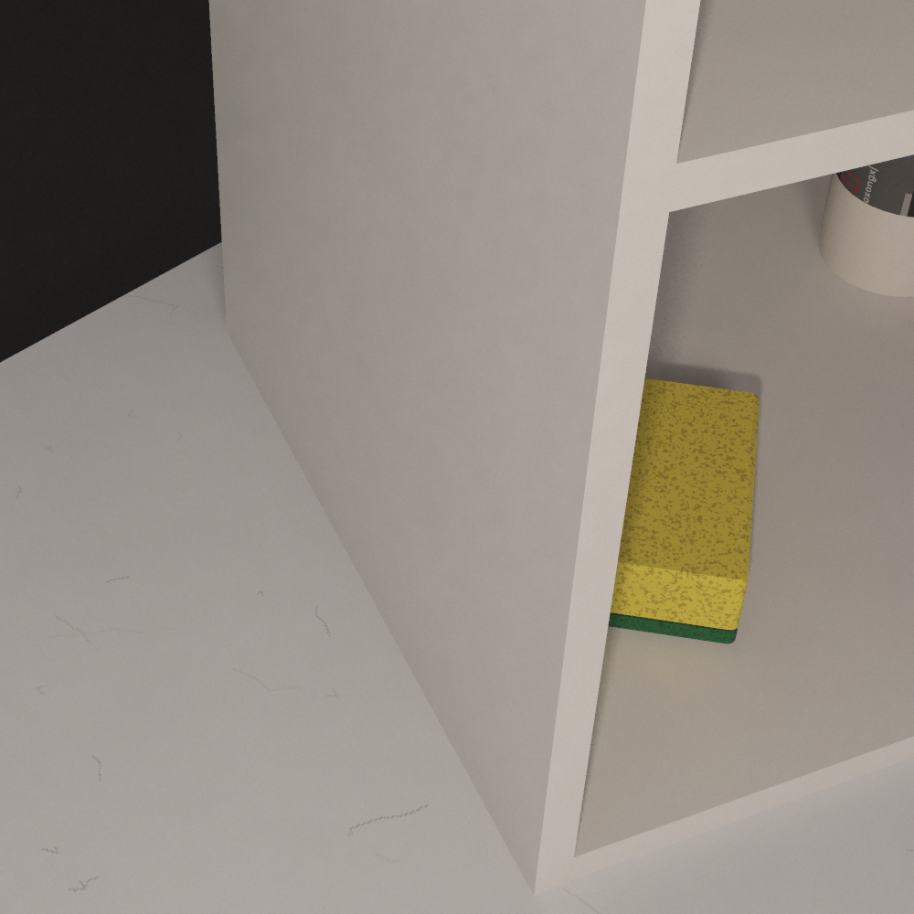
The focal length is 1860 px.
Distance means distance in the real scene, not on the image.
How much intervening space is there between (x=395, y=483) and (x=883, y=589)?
18.1 cm

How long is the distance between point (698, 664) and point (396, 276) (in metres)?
0.176

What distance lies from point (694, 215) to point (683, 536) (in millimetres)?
229

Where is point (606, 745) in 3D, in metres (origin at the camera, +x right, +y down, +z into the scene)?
(0.048, 0.092, 0.593)

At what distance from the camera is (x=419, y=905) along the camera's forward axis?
1.843 feet

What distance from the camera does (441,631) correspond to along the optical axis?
1.918 ft

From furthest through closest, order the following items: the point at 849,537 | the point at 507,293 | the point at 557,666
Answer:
the point at 849,537 → the point at 557,666 → the point at 507,293

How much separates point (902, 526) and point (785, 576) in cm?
5.3

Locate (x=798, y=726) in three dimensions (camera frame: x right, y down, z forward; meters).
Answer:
(0.110, 0.087, 0.602)

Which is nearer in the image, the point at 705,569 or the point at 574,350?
the point at 574,350

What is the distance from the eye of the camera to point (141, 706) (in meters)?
0.613

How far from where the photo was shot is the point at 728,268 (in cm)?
77.9

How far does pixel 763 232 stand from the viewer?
79.9cm

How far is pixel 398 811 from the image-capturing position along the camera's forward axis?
0.586 metres

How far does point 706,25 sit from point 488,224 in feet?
0.236

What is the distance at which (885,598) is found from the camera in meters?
0.645

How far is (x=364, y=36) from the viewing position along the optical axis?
512 mm

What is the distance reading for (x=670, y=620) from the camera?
2.041 feet

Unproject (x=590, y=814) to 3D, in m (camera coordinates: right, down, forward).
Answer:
(0.041, 0.110, 0.573)

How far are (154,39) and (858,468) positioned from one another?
5.831 ft

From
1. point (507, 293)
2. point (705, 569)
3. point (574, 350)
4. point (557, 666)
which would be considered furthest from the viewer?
point (705, 569)

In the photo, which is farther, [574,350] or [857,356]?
[857,356]
